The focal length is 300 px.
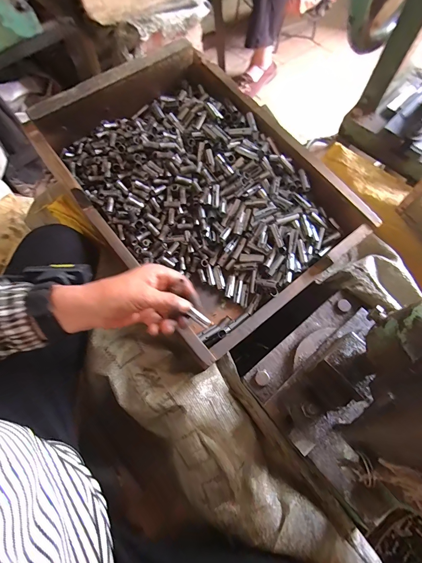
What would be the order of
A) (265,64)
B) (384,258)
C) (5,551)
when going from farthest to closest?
1. (265,64)
2. (384,258)
3. (5,551)

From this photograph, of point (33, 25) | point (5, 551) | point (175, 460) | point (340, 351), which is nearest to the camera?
point (5, 551)

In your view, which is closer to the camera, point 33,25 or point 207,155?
point 207,155

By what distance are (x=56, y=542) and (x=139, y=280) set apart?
244mm

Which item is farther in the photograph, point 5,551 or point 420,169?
point 420,169

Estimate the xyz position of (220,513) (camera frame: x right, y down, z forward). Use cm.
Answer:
(1.2, 29.8, 39.0)

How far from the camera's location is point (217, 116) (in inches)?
19.78

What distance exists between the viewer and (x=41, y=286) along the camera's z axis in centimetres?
33.4

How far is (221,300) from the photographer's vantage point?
1.594 feet

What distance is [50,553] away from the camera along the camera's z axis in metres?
0.250

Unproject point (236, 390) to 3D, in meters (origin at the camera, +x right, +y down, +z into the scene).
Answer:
(0.038, 0.159, 0.442)

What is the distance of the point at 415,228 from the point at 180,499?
0.746 metres

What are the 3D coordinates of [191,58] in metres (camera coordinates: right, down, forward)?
(-0.034, -0.399, 0.542)

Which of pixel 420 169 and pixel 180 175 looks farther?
pixel 420 169

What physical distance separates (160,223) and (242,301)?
0.588 feet

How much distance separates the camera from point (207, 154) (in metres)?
0.500

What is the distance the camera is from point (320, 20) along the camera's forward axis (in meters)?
1.380

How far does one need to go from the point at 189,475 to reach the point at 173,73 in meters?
0.649

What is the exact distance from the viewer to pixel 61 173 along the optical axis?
0.444 m

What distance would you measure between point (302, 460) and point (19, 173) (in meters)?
1.134

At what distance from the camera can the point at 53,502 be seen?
284 mm

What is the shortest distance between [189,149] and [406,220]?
1.412 ft

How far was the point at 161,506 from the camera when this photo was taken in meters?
0.673
